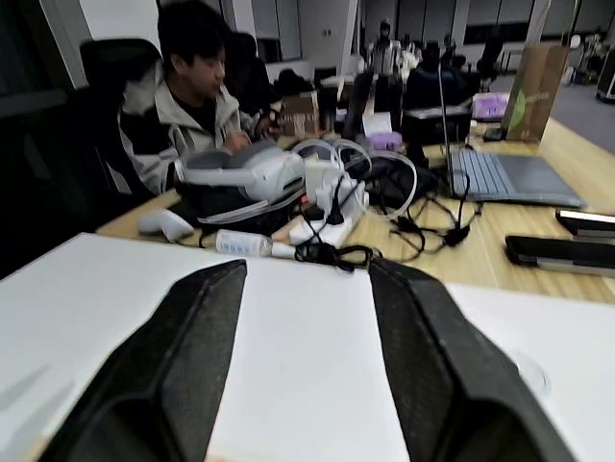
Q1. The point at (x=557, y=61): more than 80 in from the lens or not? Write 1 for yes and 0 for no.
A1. 0

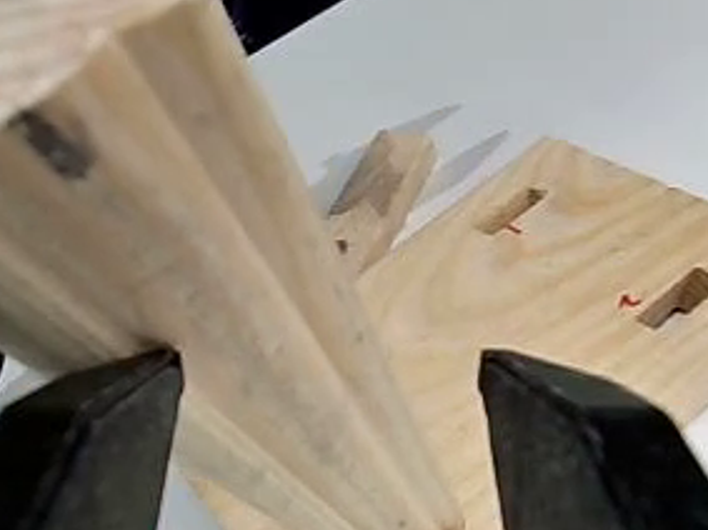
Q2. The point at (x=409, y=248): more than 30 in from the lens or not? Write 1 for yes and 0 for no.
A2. 0

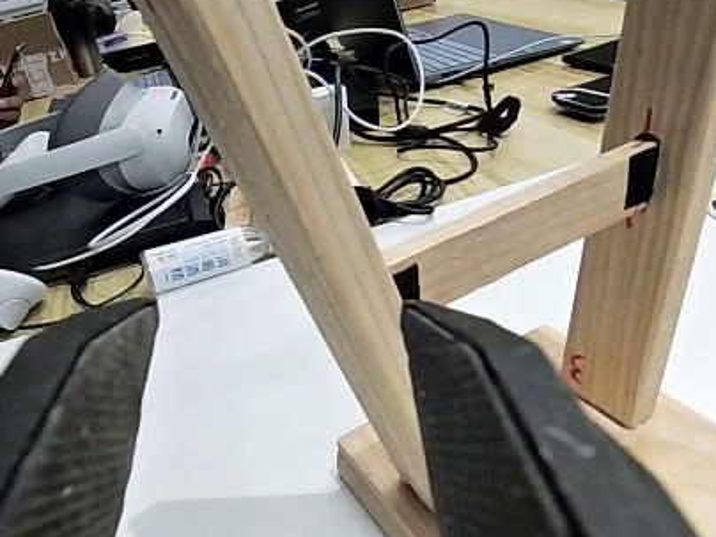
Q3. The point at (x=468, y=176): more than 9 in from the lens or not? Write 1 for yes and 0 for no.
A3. 1

